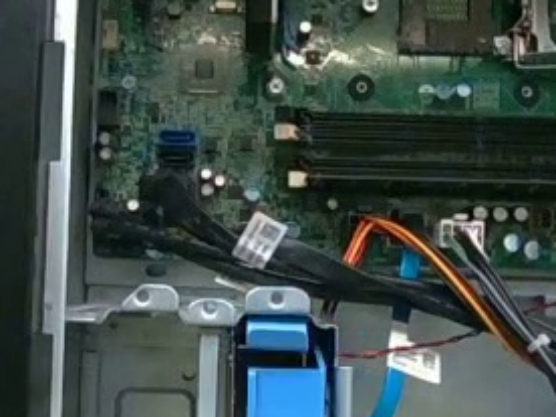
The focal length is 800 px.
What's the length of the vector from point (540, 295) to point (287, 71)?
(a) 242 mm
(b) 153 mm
b
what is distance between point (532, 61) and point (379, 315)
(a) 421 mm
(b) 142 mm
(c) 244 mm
b
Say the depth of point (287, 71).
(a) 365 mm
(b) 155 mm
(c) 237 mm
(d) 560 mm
a
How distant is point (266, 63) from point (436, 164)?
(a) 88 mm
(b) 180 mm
a
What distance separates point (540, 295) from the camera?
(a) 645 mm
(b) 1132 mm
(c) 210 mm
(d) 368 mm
d
